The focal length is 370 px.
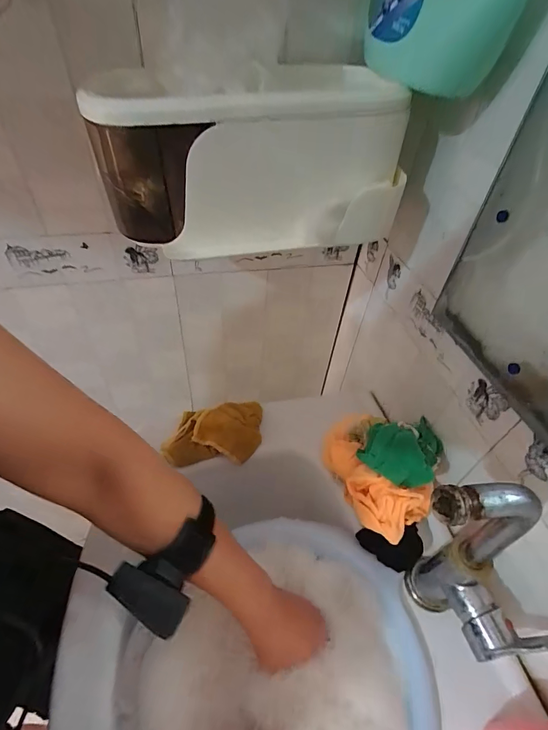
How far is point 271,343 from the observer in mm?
686

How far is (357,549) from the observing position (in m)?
0.447

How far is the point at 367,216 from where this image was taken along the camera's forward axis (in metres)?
0.369

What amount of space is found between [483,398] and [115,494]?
0.376m

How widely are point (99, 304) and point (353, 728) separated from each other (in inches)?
22.94

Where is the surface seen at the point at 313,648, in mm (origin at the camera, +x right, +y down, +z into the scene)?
(38, 275, 357)

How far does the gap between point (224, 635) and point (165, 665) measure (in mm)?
63

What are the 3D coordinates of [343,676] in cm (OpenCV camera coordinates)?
(7.0, 31.1, 36.7)

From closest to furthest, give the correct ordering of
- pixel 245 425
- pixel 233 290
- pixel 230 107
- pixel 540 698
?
pixel 230 107, pixel 540 698, pixel 245 425, pixel 233 290

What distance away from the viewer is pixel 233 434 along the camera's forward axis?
51.8 centimetres

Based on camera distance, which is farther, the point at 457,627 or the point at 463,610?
the point at 457,627

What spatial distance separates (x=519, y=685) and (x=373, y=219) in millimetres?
482

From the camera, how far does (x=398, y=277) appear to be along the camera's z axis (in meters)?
0.512

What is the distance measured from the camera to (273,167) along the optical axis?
0.352 metres

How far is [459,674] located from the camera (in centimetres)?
38.3

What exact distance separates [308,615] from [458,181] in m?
0.468

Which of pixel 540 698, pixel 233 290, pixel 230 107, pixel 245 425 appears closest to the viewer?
pixel 230 107

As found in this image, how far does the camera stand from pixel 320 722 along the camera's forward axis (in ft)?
1.117

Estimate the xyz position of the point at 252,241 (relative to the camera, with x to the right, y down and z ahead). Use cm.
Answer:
(-2.3, -12.8, 38.1)

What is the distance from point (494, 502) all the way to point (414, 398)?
0.961ft

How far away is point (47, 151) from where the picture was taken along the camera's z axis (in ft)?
1.337
